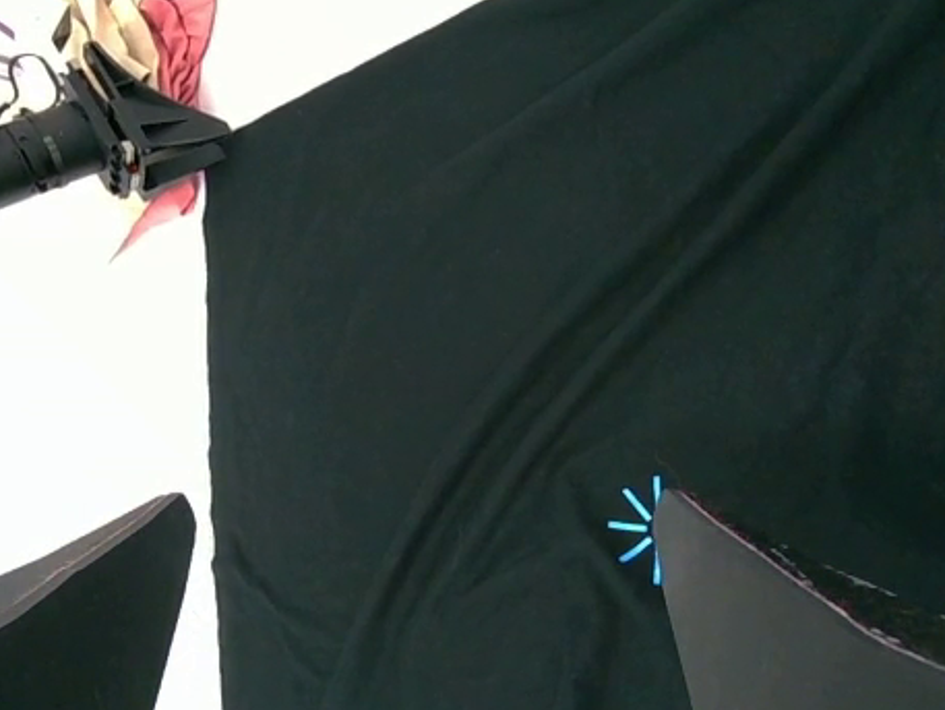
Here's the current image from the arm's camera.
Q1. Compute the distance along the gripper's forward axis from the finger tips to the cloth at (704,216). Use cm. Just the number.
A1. 24.2

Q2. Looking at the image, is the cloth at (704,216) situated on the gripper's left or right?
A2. right

